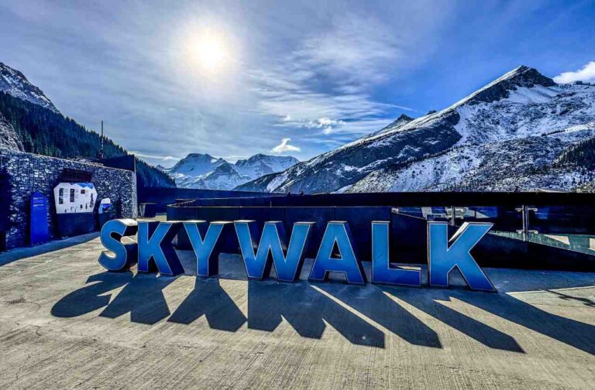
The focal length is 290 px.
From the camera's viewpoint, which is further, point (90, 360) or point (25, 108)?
point (25, 108)

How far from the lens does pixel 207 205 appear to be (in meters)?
17.6

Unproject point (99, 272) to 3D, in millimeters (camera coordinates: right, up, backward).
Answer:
(-6651, -2616, -9727)

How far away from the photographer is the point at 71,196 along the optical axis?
18062 millimetres

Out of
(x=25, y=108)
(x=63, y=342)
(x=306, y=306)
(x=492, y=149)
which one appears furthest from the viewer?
(x=492, y=149)

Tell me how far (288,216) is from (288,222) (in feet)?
0.82

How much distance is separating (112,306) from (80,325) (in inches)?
38.9

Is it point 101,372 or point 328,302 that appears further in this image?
point 328,302

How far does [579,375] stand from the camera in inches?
152

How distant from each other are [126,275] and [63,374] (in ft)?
18.9

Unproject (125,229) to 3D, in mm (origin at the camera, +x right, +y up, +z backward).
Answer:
(-5894, -1179, -9898)

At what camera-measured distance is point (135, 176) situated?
28.7 metres

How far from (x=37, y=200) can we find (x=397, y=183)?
70.8 meters

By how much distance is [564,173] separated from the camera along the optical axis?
50.8 metres

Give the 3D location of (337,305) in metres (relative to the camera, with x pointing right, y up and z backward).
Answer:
(0.89, -2.47, -6.47)

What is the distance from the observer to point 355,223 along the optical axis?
11078 mm

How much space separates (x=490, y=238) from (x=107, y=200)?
24.5 metres

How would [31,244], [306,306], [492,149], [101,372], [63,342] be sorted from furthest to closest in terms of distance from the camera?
[492,149] > [31,244] > [306,306] > [63,342] > [101,372]

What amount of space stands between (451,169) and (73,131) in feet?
326

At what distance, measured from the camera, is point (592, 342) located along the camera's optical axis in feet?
15.6

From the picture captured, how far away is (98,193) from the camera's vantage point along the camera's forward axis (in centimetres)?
2097

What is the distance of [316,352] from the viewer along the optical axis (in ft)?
14.8

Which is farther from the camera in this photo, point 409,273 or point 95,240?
point 95,240
